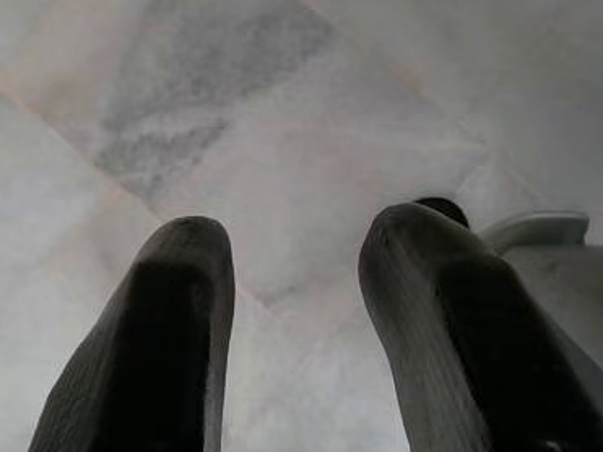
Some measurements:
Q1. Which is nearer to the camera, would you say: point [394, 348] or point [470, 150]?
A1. Point [394, 348] is the nearer one.

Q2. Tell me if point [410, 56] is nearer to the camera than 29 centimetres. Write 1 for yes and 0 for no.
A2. 0

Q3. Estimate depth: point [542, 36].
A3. 62.0 centimetres or so.

